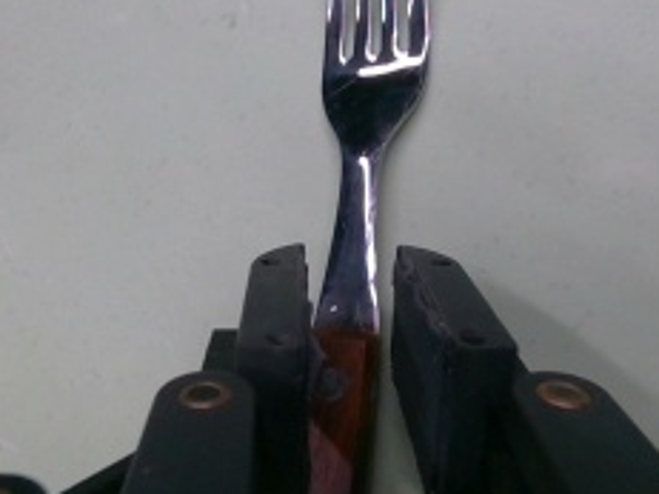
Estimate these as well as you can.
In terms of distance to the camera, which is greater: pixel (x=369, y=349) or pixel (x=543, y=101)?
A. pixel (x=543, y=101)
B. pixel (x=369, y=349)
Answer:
A
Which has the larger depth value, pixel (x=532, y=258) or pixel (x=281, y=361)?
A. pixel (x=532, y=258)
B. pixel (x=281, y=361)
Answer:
A
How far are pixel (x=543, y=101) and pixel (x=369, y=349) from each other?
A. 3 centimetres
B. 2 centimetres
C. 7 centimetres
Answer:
C
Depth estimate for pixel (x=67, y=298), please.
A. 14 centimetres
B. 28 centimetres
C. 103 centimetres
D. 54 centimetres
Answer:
A
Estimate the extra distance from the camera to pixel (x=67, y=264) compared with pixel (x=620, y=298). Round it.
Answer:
4 centimetres
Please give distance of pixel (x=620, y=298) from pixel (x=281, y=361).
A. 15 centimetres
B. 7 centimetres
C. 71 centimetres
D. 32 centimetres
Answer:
B
